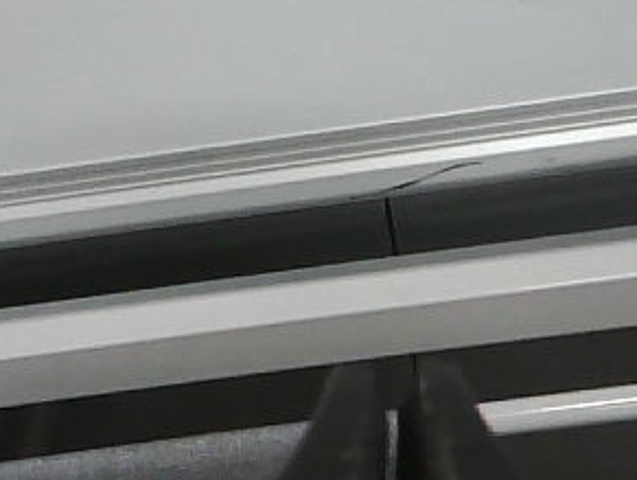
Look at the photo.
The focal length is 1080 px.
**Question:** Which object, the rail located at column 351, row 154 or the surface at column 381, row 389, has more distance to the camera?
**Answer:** the rail located at column 351, row 154

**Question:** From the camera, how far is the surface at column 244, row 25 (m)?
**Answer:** 0.223 m

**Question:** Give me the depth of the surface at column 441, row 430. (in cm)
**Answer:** 9.7 cm

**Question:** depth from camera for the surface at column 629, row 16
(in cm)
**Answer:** 22.1 cm

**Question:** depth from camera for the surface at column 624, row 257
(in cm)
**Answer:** 25.1 cm

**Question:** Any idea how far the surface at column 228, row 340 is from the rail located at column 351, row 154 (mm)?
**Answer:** 54 mm

